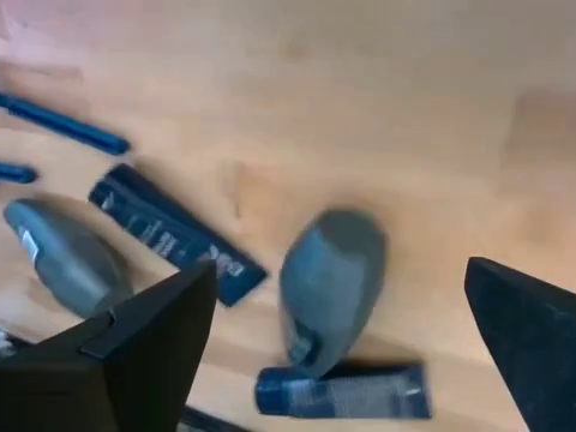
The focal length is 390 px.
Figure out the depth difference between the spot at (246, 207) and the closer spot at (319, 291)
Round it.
3 cm
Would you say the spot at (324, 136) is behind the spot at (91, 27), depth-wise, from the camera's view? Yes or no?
no
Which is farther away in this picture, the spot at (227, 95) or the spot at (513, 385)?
the spot at (227, 95)
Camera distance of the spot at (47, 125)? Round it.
24 cm
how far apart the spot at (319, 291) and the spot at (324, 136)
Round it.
7 cm
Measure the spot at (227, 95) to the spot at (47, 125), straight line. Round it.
13 cm
